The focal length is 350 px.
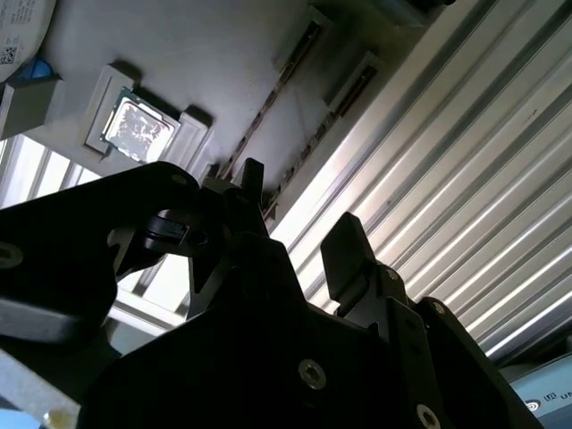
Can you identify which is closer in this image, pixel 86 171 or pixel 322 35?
pixel 322 35

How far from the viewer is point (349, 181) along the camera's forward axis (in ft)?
0.799

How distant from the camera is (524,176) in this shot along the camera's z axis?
0.789 feet

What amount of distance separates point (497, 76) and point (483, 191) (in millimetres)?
77

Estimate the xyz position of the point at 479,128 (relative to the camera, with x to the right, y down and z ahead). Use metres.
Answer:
(0.125, -0.055, 0.225)

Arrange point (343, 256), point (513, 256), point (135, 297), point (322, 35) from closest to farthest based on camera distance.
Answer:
point (343, 256) → point (322, 35) → point (513, 256) → point (135, 297)

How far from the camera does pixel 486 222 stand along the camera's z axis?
258mm

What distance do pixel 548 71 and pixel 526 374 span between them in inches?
9.31

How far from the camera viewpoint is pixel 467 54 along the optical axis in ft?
0.670

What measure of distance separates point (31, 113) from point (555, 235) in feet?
1.185

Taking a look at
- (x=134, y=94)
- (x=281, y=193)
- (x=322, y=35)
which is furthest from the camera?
(x=281, y=193)

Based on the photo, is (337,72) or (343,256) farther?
(337,72)

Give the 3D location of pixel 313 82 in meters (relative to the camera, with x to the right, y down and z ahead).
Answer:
(0.016, -0.077, 0.206)

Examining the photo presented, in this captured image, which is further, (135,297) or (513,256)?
(135,297)

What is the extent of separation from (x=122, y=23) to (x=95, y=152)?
0.249 feet

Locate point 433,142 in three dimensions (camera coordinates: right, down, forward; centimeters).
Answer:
(9.7, -4.7, 23.0)

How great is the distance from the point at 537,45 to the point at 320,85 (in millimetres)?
127

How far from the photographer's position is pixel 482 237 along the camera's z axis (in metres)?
0.264

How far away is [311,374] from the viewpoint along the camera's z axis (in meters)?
0.062

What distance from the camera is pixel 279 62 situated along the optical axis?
19.2cm

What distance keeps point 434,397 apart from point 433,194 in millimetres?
201

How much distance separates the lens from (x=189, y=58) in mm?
200

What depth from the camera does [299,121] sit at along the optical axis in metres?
0.217
